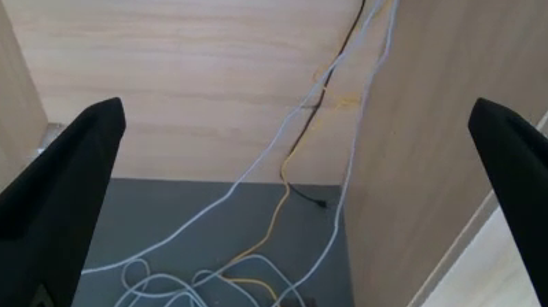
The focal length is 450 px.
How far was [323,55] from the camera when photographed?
94.9 centimetres

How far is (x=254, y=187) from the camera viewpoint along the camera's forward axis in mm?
1238

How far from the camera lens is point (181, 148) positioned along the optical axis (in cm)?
116.2

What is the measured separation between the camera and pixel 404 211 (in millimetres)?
793

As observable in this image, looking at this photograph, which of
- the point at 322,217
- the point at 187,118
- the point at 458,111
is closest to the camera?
the point at 458,111

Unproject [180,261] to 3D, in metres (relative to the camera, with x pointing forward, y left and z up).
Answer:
(1.115, 0.221, -0.255)

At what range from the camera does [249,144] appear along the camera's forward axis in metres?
1.148

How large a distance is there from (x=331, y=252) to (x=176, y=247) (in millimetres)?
374

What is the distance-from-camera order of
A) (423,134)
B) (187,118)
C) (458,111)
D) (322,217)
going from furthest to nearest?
(322,217)
(187,118)
(423,134)
(458,111)

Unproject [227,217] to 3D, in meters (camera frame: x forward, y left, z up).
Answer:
(1.185, 0.118, -0.162)

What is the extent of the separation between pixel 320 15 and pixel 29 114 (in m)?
0.640

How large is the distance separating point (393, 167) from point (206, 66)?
1.412 feet

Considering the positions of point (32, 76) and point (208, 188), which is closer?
point (32, 76)

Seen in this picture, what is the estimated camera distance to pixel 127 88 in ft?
3.338

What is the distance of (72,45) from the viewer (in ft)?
3.062

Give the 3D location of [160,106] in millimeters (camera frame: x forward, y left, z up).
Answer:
(1056, 259, 106)

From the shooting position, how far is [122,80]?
999 millimetres

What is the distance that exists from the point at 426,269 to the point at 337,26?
470mm

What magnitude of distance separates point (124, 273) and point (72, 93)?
1.400ft

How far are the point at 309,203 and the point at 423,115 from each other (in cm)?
55.1

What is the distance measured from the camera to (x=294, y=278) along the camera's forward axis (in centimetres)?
110.7

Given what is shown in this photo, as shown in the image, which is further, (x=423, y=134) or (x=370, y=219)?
(x=370, y=219)

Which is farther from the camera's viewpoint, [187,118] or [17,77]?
[187,118]
